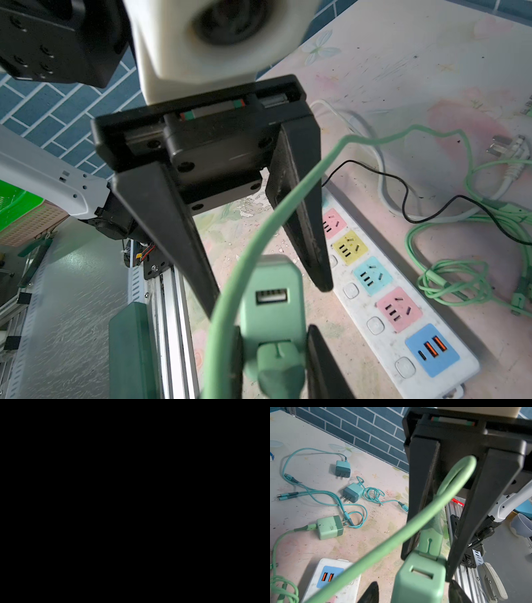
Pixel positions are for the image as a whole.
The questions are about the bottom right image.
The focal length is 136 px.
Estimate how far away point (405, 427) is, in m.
0.111
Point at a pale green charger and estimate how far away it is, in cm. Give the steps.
Position in the image: (330, 527)
Opposite edges: (327, 517), (331, 537)
Size in pixels = √((331 − 327)² + (537 − 517)²) = 20 px
Real size ≈ 4.5 cm
Distance = focal length × real size / size in pixels = 136 × 4.5 / 20 = 30.6 cm
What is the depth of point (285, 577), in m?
0.239
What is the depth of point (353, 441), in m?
0.631
